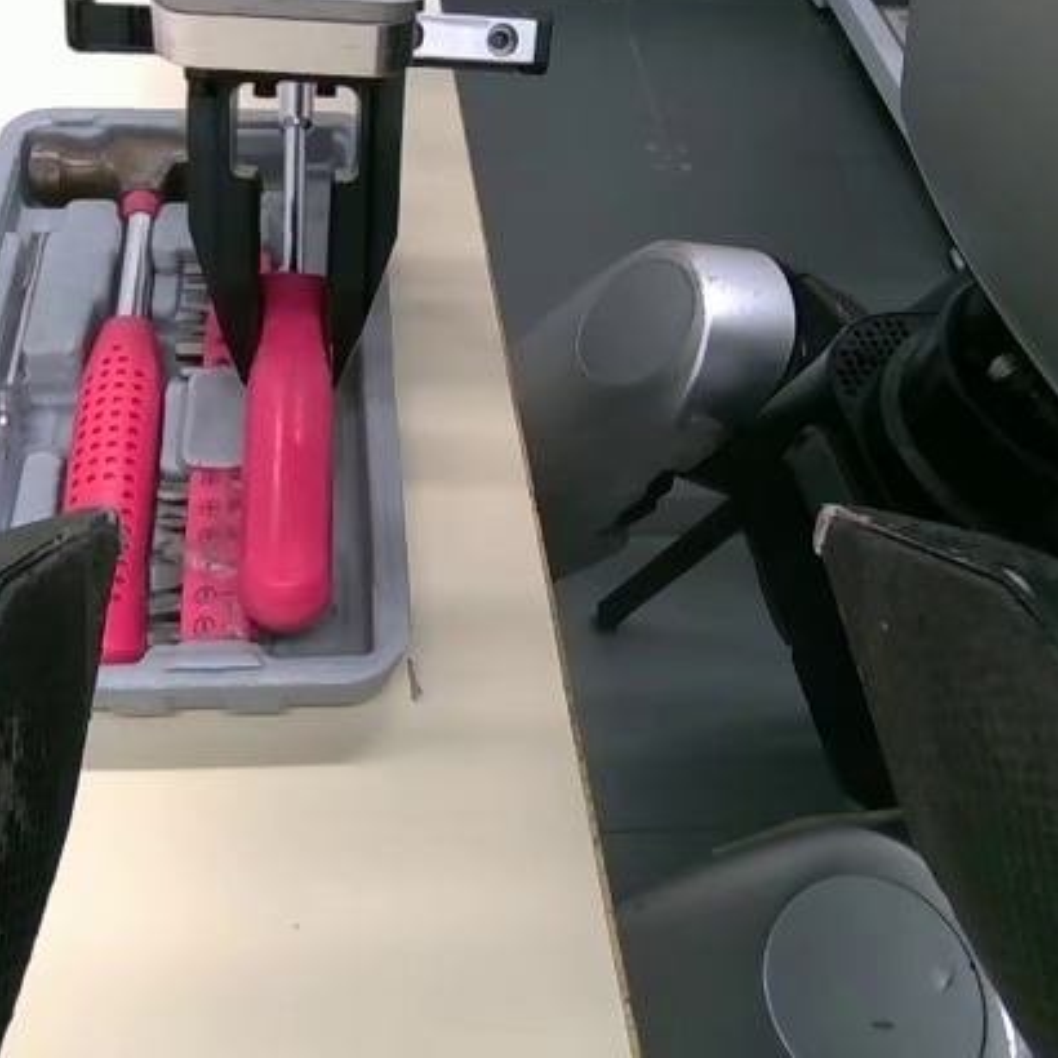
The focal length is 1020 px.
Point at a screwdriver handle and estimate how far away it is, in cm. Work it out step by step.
Position in the image: (287, 465)
Edges: (246, 451), (334, 454)
Span in pixels = sqrt((334 - 246)^2 + (454 - 451)^2) = 88 px
Physical span: about 2.0 cm
Depth = focal length * physical span / span in pixels = 1020 * 2.0 / 88 = 23.2 cm
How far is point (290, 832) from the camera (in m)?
0.208
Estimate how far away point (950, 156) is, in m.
0.229
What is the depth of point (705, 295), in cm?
37.6
